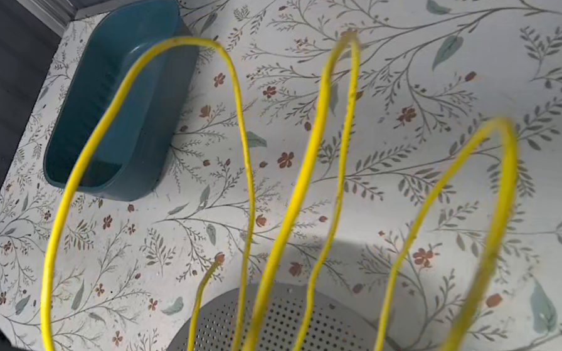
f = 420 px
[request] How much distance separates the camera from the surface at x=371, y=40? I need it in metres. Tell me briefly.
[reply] Its depth is about 0.434 m.
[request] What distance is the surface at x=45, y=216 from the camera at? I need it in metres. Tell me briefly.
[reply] Around 0.542 m.
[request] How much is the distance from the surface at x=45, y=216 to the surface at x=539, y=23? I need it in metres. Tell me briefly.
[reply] Looks like 0.570 m.
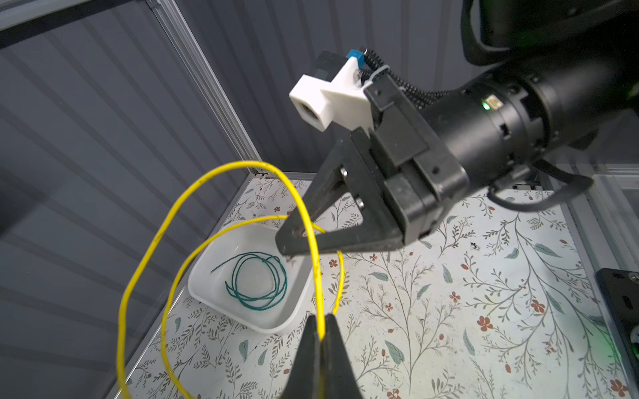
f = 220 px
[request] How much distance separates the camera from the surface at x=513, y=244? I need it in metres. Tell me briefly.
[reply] Its depth is about 0.380 m.
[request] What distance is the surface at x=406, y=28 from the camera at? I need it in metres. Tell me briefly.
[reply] Around 0.363 m.
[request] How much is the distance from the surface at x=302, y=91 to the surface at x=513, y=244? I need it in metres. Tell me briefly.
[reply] Looks like 0.428 m.
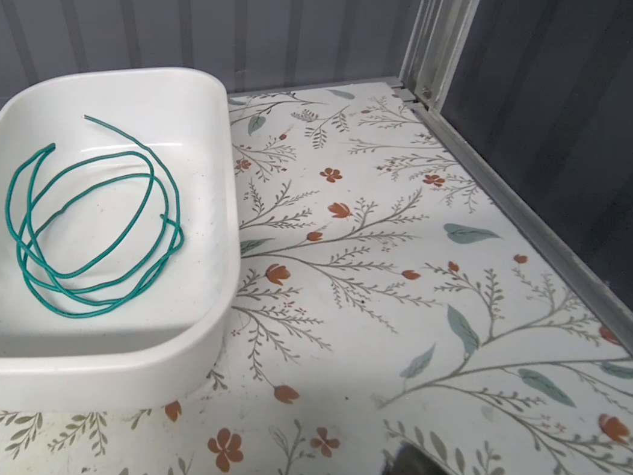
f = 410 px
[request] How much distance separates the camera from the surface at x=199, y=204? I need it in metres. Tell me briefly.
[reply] Its depth is about 0.284 m.
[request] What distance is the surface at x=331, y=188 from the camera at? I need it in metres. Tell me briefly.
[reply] Around 0.327 m.
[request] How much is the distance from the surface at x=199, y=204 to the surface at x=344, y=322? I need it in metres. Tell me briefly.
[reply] Looks like 0.125 m.
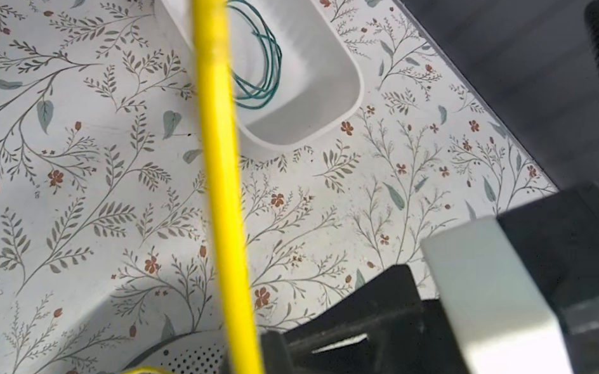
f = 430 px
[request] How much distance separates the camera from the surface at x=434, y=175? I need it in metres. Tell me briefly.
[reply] Its depth is about 0.548 m.
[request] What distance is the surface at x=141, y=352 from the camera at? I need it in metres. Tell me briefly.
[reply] Around 0.366 m.
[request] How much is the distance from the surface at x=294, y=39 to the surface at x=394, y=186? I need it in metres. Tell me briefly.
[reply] Looks like 0.201 m.
